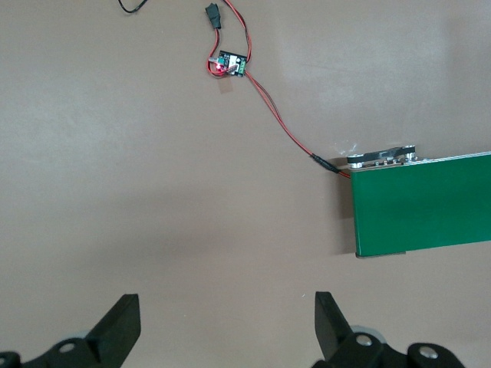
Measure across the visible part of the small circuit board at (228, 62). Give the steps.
Actual size ≈ 4.9 cm
Opposite edges: (217, 60), (244, 67)
Size in the image = √((244 − 217)² + (67 − 60)²) = 28 px
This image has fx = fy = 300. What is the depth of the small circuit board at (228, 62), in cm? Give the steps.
Depth = focal length × actual size ÷ size in the image = 300 × 4.9 ÷ 28 = 52.5 cm
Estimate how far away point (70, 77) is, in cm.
53.5
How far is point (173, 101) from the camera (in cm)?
53.9
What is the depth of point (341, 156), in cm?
54.9
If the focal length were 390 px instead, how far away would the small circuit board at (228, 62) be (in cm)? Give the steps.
Depth = focal length × actual size ÷ size in the image = 390 × 4.9 ÷ 28 = 68.3 cm
